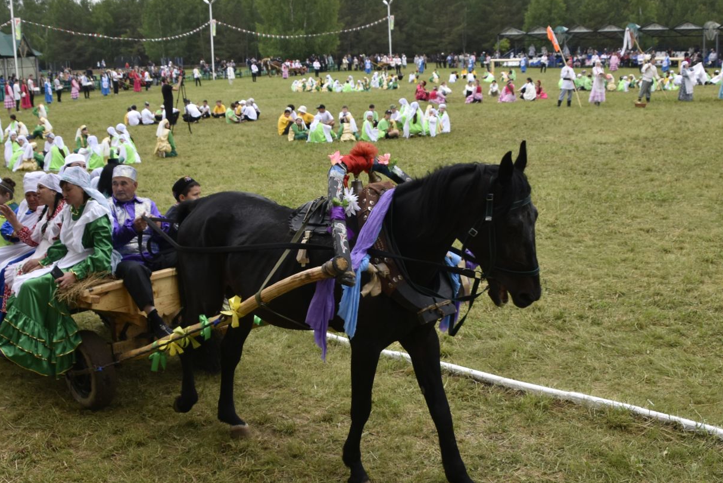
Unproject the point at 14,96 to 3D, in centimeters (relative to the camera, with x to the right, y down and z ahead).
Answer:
(-1774, -739, 3751)

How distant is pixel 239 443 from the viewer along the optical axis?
580cm

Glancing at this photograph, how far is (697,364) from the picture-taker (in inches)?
278

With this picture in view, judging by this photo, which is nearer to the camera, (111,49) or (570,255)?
(570,255)

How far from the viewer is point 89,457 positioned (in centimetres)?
552

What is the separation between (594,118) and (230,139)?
11.8 meters

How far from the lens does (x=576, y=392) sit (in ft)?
21.2

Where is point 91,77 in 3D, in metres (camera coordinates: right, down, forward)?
(-20.85, -12.62, 56.97)

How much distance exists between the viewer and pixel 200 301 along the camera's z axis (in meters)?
6.08

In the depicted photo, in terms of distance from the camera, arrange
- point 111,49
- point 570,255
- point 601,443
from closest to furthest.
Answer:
point 601,443 < point 570,255 < point 111,49

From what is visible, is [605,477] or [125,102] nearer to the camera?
[605,477]

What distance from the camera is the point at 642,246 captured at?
424 inches

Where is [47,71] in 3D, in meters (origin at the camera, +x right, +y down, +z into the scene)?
(-28.99, -15.73, 67.98)

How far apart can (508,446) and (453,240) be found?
5.74 feet

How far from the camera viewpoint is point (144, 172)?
18.7 metres

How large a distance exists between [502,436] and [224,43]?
71990mm

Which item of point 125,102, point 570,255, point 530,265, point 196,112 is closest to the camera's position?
point 530,265

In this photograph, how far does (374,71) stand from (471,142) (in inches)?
1365

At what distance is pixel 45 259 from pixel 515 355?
4.42 meters

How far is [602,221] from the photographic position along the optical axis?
40.0 ft

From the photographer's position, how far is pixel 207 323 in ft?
17.8

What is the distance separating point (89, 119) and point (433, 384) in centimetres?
3018

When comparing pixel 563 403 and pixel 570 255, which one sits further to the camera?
pixel 570 255
